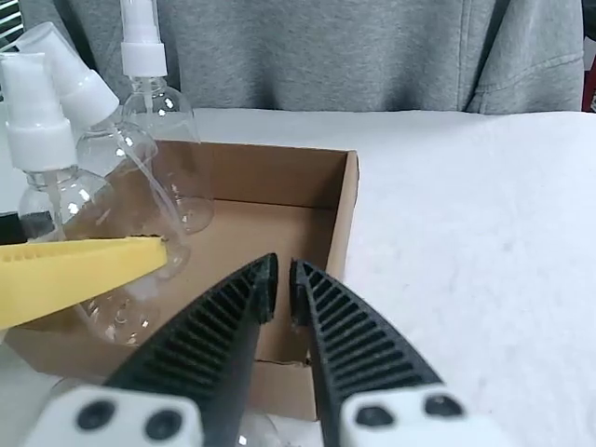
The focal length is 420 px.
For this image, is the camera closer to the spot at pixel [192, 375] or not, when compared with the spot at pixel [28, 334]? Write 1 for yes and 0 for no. 1
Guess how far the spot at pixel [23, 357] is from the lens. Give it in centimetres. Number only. 22.5
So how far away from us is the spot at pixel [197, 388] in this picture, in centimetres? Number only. 8.6
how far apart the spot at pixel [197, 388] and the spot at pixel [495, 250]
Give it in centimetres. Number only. 28.1
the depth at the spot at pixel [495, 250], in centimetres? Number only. 31.4
